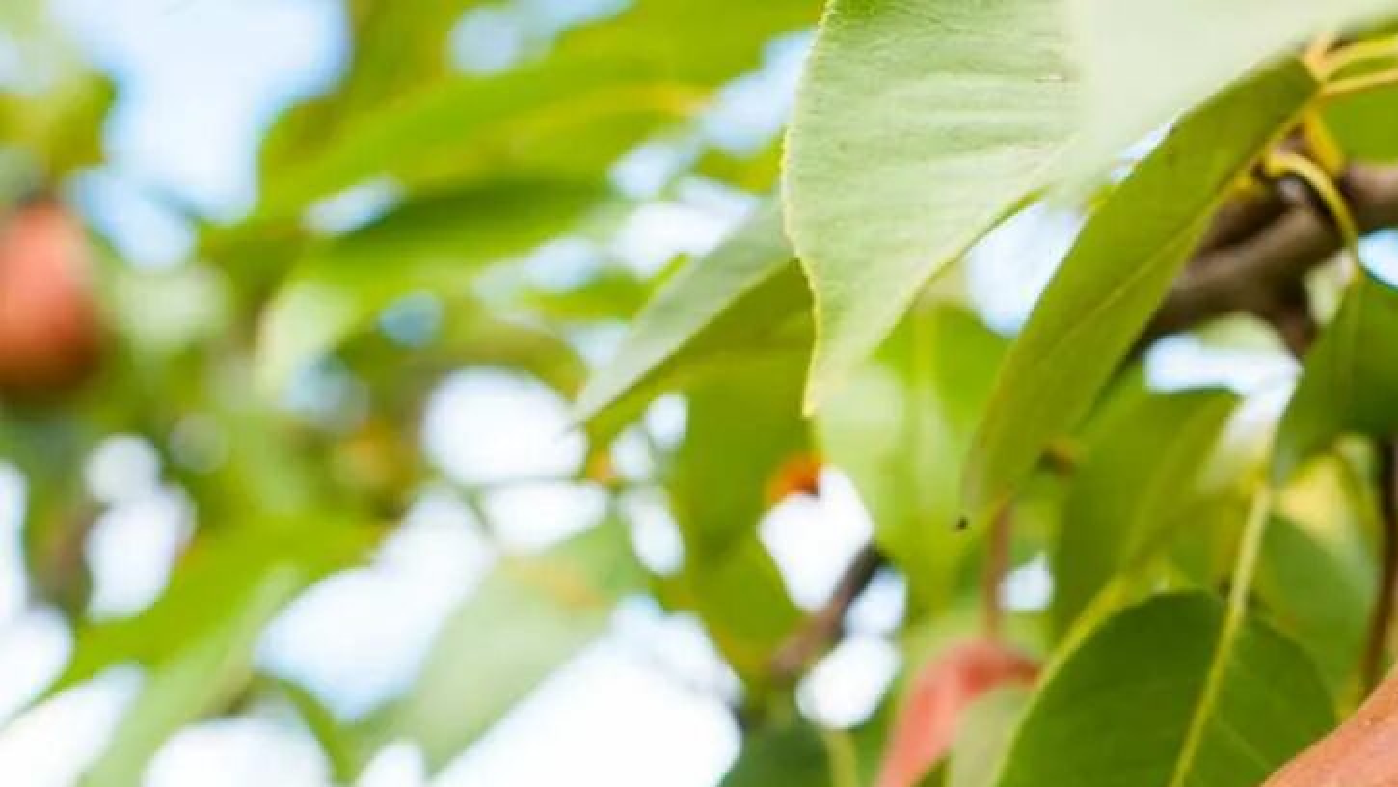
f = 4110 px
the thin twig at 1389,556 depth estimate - 0.656 meters
